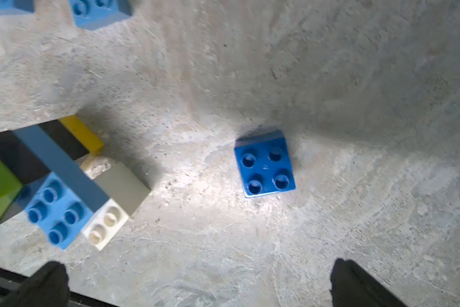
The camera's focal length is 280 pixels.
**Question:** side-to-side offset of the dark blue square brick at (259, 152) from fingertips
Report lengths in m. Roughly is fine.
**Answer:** My estimate is 0.04 meters to the right.

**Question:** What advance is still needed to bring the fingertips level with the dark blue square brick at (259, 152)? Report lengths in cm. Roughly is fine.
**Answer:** Approx. 8 centimeters.

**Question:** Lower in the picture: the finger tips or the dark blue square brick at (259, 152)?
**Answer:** In the picture, the finger tips appear lower than the dark blue square brick at (259, 152).

